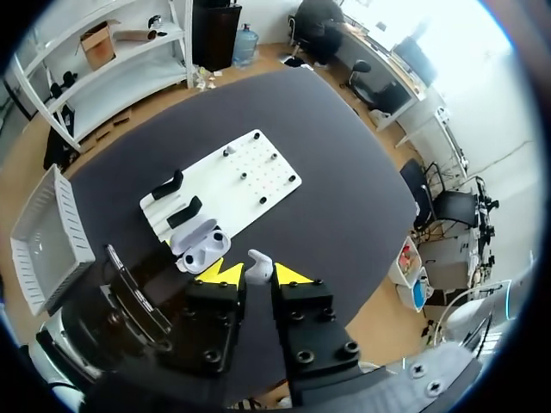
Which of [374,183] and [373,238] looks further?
[374,183]

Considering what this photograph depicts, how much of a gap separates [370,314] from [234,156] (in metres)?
1.43

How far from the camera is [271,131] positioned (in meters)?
0.41

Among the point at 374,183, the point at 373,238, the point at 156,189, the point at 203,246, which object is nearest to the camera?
the point at 203,246

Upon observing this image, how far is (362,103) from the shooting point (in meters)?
1.76

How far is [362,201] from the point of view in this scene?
417mm

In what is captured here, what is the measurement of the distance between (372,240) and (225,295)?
1.435ft

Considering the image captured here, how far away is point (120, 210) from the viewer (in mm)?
278

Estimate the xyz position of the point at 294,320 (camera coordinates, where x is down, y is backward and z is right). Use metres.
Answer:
(0.051, -0.064, 0.013)

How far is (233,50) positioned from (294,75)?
1.29 m

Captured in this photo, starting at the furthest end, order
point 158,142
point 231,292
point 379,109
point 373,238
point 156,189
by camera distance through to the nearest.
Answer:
point 379,109 → point 373,238 → point 158,142 → point 156,189 → point 231,292

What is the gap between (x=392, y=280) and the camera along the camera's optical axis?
1103mm

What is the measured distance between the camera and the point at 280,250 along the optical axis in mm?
335

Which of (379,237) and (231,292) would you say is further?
(379,237)

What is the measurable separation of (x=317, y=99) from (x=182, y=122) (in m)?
0.40

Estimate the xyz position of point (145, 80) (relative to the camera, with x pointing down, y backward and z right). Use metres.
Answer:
(-0.997, -1.018, -0.981)

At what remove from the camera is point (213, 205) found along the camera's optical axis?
32.3 centimetres

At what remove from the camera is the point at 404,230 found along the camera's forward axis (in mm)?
439

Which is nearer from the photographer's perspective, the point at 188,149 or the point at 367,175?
the point at 188,149

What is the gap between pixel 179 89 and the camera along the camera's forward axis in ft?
4.03

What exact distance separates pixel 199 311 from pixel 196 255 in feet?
0.28

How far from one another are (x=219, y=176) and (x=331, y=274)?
30.4 cm

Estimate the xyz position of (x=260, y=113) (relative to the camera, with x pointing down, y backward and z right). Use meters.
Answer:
(-0.216, -0.414, -0.010)
